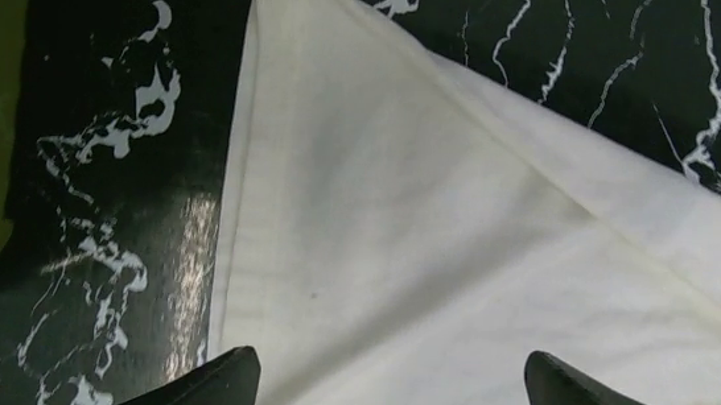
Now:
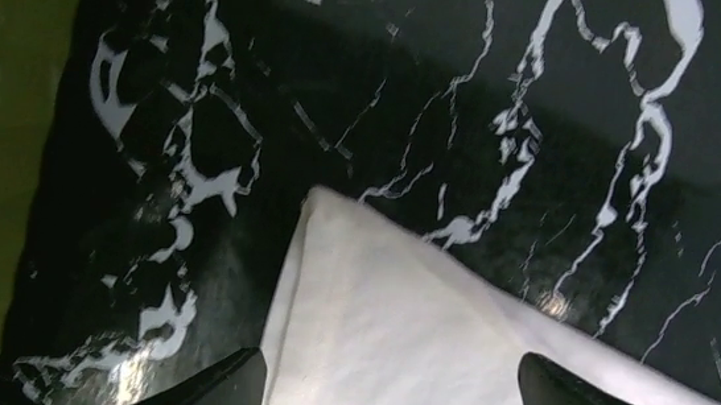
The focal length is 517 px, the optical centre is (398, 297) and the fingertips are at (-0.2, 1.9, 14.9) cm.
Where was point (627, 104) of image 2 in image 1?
out of view
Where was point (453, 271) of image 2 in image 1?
[399, 39]
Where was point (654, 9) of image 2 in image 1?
out of view
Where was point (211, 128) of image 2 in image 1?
out of view
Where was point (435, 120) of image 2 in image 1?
out of view
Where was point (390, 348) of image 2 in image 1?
[347, 115]
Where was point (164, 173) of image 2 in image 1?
out of view
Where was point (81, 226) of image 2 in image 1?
[80, 10]
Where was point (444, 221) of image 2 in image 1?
out of view
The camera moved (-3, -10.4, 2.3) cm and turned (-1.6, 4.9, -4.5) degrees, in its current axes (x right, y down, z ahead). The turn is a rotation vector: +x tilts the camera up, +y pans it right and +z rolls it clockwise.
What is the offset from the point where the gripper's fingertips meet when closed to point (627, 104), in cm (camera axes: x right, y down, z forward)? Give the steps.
In image 1: out of view, so can't triangulate
Estimated depth ~ 17.7 cm
Right of the camera ~ 8.0 cm
Down from the camera ~ -6.7 cm
From the fingertips = (right, down, depth) - fingertips = (8.0, -6.7, 17.7) - (-0.2, 1.9, 14.9) = (8.2, -8.6, 2.8) cm
Between the fingers? no
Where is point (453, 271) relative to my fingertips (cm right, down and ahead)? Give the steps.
In image 1: (399, 39)
Lens distortion: small
With the camera's turn undone = (399, 39) rotated by (1.6, -4.9, 4.5) degrees = (376, 19)
Disparity in y = 19 - 271 = -252 px
Pixels from centre = 19 - 297 = -278 px
Depth = (focal length * move down - pixels from centre * move ahead) / disparity = (517 * (-10.4) - (-278) * 2.3) / (-252) = (-5376.8 - (-639.4)) / (-252) = -4737.4 / (-252) = 18.8 cm
Right of the camera = (x - centre x) * depth / focal length = (453 - 398) * 18.8 / 517 = 2.0 cm
Down from the camera = (y - centre y) * depth / focal length = (271 - 297) * 18.8 / 517 = -0.9 cm
From the fingertips = (right, down, depth) - fingertips = (2.0, -0.9, 18.8) - (-0.2, 1.9, 14.9) = (2.2, -2.8, 3.9) cm
Between the fingers? no
